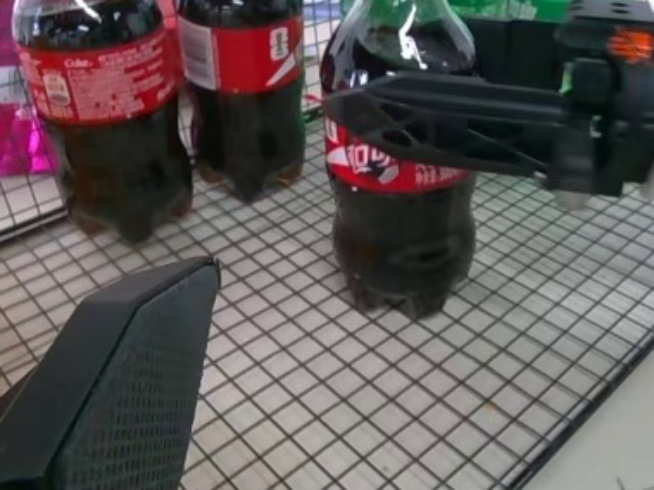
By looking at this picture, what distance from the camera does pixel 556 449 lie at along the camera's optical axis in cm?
23.3

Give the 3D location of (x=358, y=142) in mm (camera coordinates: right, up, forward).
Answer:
(11, 36, 240)

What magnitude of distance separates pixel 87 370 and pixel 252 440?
18.6 centimetres

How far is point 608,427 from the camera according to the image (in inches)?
9.42

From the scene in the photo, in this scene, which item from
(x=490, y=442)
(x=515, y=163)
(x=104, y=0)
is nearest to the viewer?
(x=515, y=163)

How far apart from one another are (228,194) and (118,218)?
0.223 feet

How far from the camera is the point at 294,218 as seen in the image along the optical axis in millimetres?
354

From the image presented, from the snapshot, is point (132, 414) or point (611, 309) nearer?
point (132, 414)

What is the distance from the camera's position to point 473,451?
23.6 centimetres

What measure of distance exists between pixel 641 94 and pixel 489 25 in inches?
3.87

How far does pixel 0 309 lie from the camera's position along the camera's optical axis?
0.31 m

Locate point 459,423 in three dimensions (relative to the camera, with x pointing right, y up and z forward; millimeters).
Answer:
(48, -64, 244)

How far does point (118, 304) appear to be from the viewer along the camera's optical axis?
7.9 cm

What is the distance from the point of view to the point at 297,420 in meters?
0.25

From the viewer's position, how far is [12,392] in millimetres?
70

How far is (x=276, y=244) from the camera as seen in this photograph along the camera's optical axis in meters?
0.34

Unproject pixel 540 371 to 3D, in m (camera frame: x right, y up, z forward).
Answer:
(0.083, -0.050, 0.263)

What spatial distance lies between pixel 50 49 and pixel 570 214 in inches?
10.00

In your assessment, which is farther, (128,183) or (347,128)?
(128,183)

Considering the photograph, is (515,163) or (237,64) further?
(237,64)

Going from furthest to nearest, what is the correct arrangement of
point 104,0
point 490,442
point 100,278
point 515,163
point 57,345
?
point 100,278, point 104,0, point 490,442, point 515,163, point 57,345

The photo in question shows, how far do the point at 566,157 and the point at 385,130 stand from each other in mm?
57

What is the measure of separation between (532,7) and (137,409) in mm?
316
